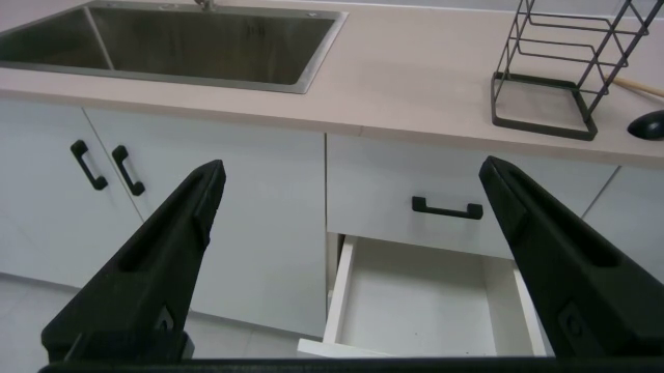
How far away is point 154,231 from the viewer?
91 millimetres

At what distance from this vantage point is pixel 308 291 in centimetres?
73.5

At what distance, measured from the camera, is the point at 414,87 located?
0.511 meters

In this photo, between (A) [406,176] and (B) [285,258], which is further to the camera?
(B) [285,258]

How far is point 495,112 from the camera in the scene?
435 mm

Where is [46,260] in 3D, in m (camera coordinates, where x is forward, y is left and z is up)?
(0.884, 0.740, -0.175)

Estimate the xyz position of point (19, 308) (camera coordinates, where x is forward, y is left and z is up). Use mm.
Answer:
(1033, 943, -348)

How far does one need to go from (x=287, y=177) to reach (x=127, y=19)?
2.253ft

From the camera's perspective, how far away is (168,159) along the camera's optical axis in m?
0.554

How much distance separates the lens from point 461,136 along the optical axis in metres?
0.413

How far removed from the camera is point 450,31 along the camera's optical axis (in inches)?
28.09

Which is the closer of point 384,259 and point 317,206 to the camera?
point 317,206

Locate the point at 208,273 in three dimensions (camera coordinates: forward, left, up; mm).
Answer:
(768, 275, -180)

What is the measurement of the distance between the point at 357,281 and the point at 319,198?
258 millimetres

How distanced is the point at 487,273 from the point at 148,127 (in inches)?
27.28

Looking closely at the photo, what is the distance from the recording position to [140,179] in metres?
0.602

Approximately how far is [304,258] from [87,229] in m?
0.496

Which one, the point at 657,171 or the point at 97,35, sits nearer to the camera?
the point at 657,171

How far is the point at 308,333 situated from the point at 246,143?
1.853ft

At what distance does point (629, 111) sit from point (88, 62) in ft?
3.737

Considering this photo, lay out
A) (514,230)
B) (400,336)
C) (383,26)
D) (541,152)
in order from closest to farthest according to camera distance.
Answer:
(514,230)
(541,152)
(400,336)
(383,26)

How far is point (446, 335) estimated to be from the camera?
645 mm

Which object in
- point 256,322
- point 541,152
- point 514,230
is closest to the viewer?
point 514,230
